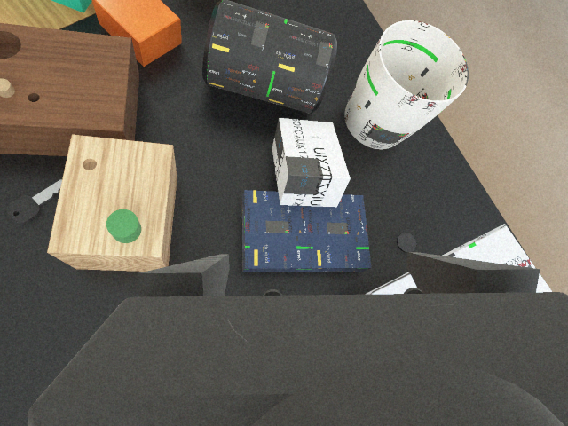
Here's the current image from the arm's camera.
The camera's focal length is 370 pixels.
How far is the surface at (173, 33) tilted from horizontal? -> 90 degrees.
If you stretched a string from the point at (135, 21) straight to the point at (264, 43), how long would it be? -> 12.3 cm.
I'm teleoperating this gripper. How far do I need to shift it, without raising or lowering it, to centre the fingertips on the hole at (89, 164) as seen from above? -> 15.0 cm.
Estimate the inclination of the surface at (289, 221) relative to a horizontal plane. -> 0 degrees.
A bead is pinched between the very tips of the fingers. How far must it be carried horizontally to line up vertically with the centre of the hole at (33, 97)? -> 22.4 cm.
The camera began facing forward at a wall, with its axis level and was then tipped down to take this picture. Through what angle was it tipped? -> 68 degrees.
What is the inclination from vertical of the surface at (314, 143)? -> 69 degrees.
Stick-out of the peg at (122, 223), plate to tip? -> 1.5 cm.
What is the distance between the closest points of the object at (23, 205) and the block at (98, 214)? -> 1.7 cm.
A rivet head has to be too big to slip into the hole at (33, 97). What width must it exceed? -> 0.8 cm.
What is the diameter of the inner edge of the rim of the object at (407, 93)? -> 8.1 cm.
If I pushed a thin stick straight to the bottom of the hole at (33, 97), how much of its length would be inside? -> 0.8 cm.
